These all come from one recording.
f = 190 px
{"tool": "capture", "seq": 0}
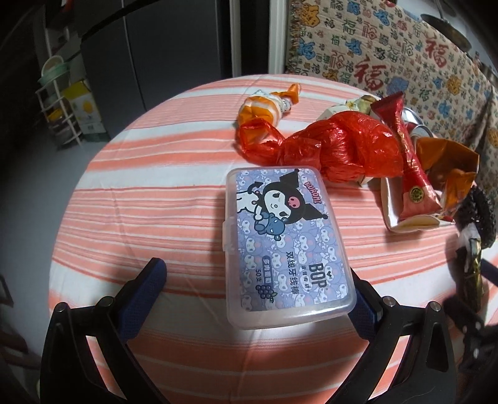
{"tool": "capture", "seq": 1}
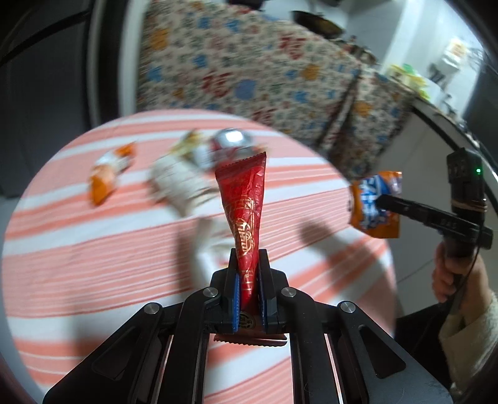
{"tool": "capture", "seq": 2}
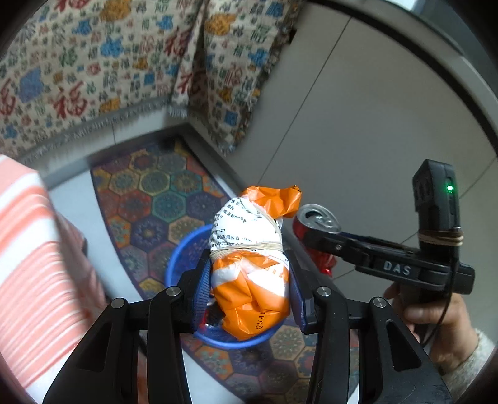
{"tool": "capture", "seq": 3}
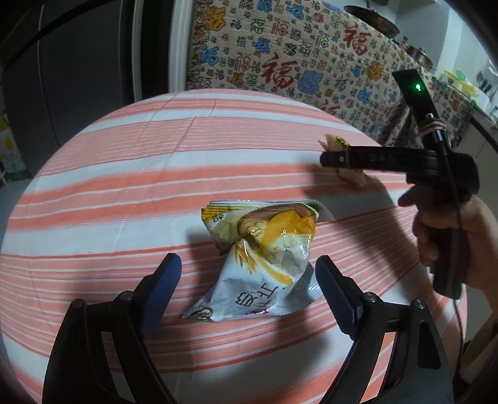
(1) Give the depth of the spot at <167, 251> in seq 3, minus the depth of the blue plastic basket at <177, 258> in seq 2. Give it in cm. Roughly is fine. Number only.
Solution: -21
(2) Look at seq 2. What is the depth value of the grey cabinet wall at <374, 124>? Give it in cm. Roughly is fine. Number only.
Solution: 30
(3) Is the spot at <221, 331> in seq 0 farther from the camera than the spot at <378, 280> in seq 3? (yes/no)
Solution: No.
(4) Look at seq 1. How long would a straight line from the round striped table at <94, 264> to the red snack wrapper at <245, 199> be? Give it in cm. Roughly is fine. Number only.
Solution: 19
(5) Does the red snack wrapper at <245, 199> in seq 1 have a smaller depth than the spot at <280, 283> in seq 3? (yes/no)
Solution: No.
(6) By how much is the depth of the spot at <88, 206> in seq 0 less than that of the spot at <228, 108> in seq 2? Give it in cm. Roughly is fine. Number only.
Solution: 37
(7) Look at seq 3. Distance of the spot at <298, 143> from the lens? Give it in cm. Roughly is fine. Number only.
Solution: 24
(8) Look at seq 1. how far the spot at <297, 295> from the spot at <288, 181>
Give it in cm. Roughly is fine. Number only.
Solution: 28
